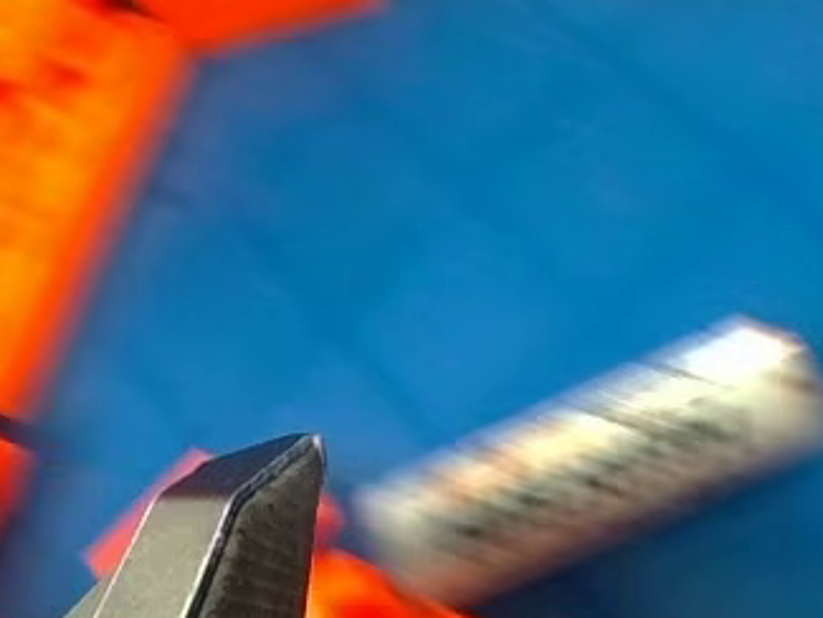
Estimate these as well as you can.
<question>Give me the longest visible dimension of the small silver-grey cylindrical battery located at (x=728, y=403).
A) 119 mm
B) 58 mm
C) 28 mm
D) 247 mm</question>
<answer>B</answer>
